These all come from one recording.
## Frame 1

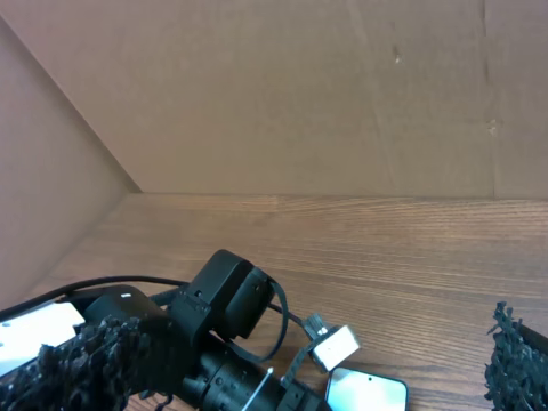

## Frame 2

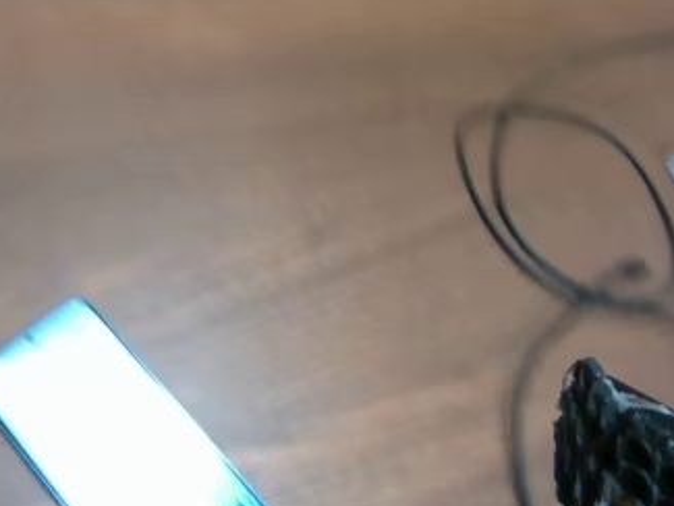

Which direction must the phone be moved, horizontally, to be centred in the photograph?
right

